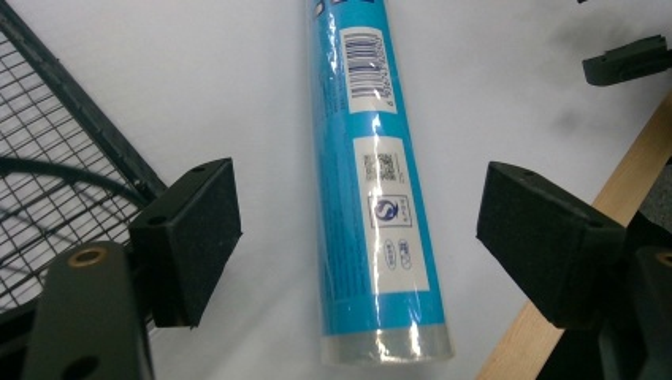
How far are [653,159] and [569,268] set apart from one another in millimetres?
251

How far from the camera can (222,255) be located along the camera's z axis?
0.303 feet

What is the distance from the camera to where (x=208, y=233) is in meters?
0.084

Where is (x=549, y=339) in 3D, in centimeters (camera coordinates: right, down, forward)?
(11.6, 8.1, 18.6)

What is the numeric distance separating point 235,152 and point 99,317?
0.594 feet

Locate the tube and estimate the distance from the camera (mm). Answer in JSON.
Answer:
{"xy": [376, 190], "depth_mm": 161}

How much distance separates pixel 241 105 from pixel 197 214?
0.180 meters

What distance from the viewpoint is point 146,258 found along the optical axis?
0.070 metres

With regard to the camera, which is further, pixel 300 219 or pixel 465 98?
pixel 465 98

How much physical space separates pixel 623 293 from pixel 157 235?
91mm

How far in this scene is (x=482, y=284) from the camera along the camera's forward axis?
19.9 cm

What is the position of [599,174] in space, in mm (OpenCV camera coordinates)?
(183, -11, 237)

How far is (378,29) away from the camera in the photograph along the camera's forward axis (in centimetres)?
20.2

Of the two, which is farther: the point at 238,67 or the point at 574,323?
the point at 238,67

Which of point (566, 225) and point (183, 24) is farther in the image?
point (183, 24)

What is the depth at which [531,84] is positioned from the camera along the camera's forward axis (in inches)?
10.52

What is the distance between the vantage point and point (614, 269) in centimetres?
6.9

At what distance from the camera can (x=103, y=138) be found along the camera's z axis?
0.207 metres
